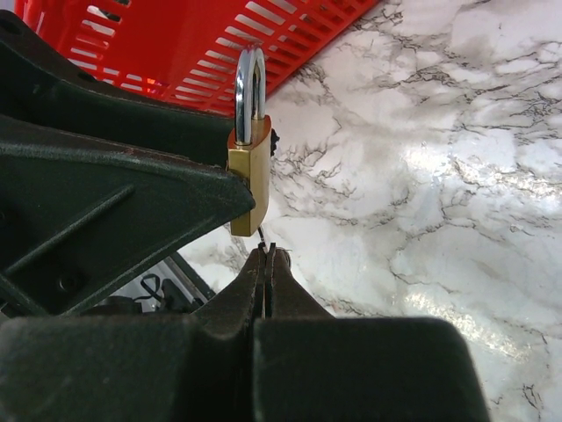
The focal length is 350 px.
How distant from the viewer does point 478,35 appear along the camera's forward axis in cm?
25.1

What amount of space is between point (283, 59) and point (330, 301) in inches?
9.67

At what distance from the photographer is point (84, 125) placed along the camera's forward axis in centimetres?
13.7

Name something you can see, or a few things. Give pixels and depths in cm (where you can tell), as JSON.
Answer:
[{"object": "padlock", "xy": [250, 180], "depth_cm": 10.5}, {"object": "tiny key", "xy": [262, 236]}]

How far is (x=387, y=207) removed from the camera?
0.956ft

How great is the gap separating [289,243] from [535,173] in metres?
0.23

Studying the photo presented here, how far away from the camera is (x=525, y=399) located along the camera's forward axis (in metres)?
0.21

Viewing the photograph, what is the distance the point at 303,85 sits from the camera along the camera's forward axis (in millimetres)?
380

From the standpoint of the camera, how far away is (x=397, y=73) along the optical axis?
0.30 meters

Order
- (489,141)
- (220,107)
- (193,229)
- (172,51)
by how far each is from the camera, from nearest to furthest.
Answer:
(193,229), (489,141), (172,51), (220,107)

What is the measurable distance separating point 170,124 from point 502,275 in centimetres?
22.2

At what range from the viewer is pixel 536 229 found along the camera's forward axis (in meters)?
0.21

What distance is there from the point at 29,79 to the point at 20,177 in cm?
5.4

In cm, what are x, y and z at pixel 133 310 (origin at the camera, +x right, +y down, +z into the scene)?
(-19.2, 12.6, 44.1)

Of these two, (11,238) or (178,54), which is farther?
(178,54)

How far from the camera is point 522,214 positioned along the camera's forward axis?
0.22 meters

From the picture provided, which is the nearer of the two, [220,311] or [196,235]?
[220,311]

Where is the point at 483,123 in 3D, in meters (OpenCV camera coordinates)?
(0.142, -0.063, 0.242)
